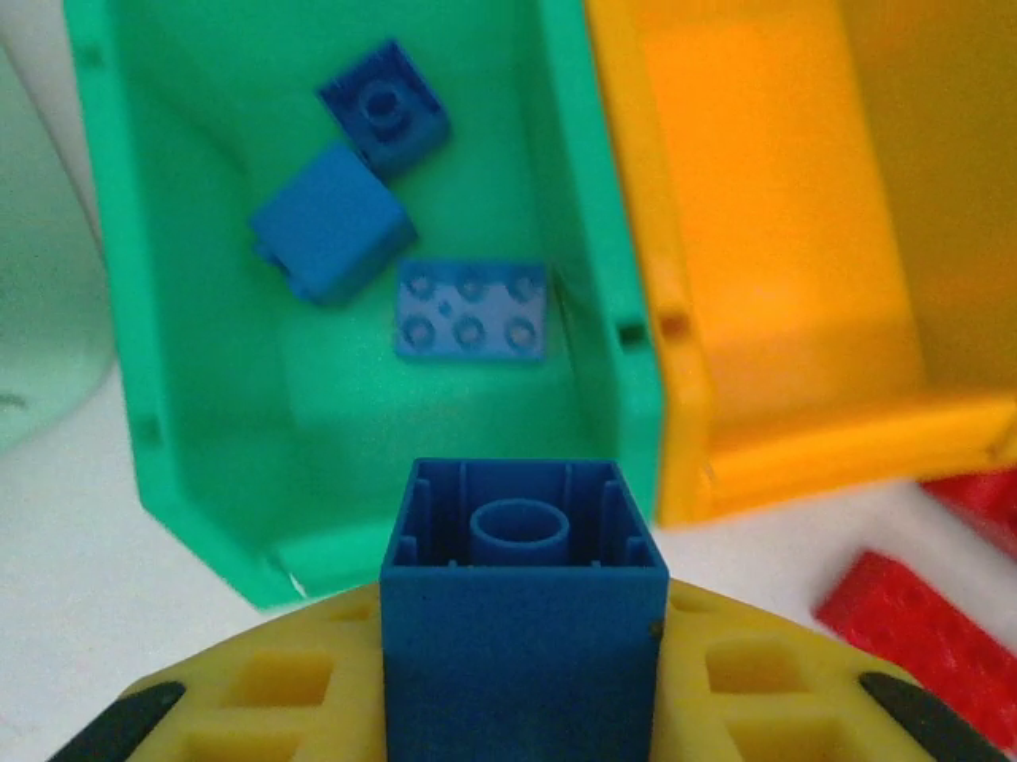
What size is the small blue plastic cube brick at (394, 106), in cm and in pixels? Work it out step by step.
Physical size ~ 3.0 cm
Opposite edges: (350, 138), (426, 85)
Size in pixels = sqrt((426 - 350)**2 + (138 - 85)**2) = 93 px
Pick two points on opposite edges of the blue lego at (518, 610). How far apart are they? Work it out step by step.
Physical size ~ 3.0 cm
Opposite edges: (382, 610), (665, 610)
Size in pixels = 665 - 382 = 283 px
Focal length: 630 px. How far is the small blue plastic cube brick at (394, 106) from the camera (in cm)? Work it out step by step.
Distance from the camera = focal length * physical size / size in pixels = 630 * 3.0 / 93 = 20.3 cm
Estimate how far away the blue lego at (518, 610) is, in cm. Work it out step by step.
Distance from the camera = focal length * physical size / size in pixels = 630 * 3.0 / 283 = 6.7 cm
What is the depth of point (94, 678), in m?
0.21
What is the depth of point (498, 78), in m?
0.22
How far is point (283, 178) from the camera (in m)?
0.22
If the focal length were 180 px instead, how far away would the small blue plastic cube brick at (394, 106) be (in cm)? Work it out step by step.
Distance from the camera = focal length * physical size / size in pixels = 180 * 3.0 / 93 = 5.8 cm
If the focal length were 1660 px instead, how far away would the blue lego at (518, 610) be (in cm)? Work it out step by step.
Distance from the camera = focal length * physical size / size in pixels = 1660 * 3.0 / 283 = 17.6 cm
